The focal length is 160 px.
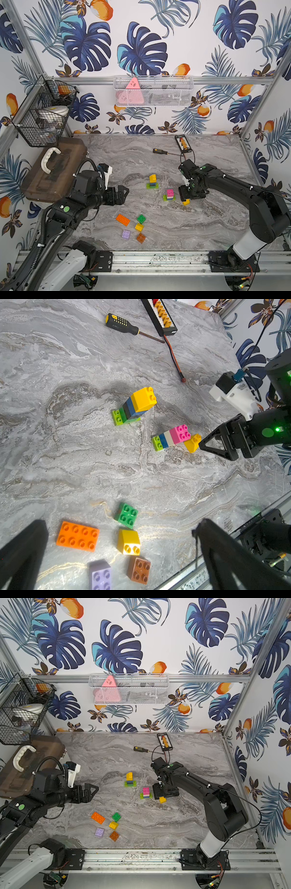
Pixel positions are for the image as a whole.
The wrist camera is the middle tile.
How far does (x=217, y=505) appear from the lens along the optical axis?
0.448 meters

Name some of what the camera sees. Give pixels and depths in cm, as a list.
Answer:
- loose orange long brick (78, 536): 25.7 cm

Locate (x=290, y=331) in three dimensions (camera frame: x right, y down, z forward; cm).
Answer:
(50.7, -37.5, 63.7)

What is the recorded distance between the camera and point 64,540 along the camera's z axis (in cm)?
24.7

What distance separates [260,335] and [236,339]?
0.090 m

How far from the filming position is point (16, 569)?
0.066m

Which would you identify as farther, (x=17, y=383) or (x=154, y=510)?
(x=154, y=510)

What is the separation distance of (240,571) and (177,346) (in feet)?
1.916

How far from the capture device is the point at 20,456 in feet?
0.799

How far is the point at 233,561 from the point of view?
3.13 inches

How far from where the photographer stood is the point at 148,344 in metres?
0.465

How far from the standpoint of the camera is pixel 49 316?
1.061 feet

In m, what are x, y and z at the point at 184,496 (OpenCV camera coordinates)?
(0.086, 0.111, 0.400)

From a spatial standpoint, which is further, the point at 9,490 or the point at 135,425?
the point at 135,425

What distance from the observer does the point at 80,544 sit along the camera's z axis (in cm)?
25.7

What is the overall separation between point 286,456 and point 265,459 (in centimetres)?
15.6

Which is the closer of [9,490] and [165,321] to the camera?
[9,490]

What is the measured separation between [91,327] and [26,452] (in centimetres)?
31.7
